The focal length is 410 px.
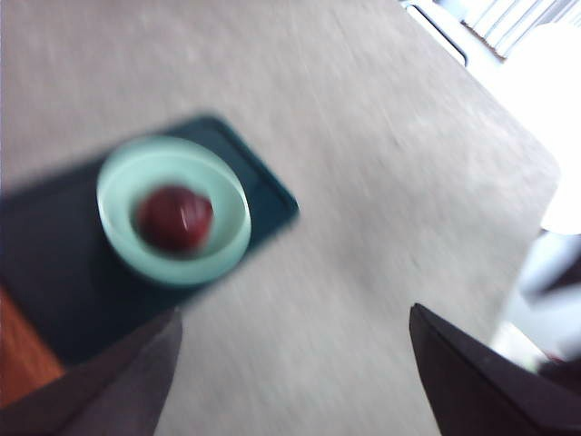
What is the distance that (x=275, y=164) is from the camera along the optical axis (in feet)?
1.625

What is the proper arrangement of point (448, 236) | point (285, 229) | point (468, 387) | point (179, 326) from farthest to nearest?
point (448, 236)
point (285, 229)
point (179, 326)
point (468, 387)

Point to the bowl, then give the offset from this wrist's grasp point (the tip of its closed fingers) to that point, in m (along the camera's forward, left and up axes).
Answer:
(123, 193), offset (0.232, 0.150, 0.052)

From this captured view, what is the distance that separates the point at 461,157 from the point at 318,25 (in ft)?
1.062

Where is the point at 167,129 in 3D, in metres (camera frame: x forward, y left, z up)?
(0.452, 0.142, 0.098)

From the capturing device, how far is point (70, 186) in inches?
14.65

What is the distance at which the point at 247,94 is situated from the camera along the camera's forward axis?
0.536 m

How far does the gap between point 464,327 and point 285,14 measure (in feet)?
1.758

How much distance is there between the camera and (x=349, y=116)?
604mm

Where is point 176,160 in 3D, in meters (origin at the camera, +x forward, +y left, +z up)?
(0.384, 0.113, 0.054)

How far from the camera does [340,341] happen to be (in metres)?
0.410

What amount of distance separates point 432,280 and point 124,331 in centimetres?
35.2

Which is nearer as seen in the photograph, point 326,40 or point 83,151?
point 83,151

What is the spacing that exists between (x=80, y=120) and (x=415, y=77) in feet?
1.851

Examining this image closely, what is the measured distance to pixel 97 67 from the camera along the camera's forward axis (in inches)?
17.91

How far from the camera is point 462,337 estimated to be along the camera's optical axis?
3.92 inches

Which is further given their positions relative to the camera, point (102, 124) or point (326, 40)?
point (326, 40)

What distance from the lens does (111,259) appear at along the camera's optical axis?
355 millimetres
